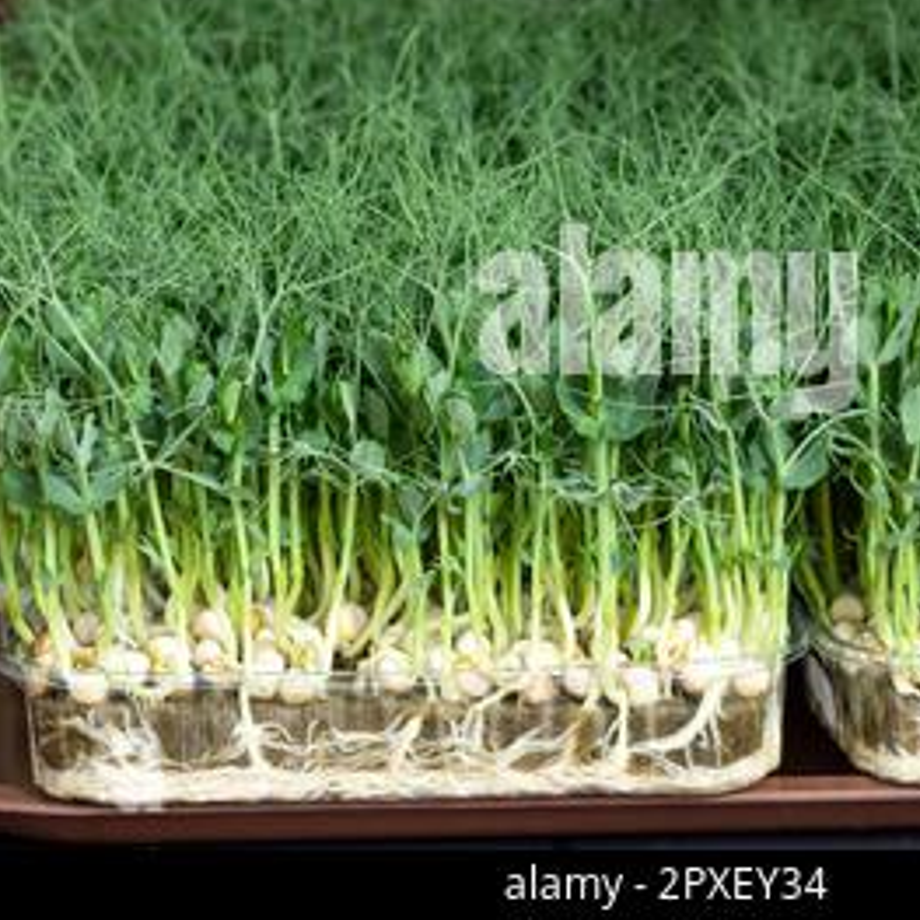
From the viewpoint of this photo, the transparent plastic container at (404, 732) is 0.657 m away.
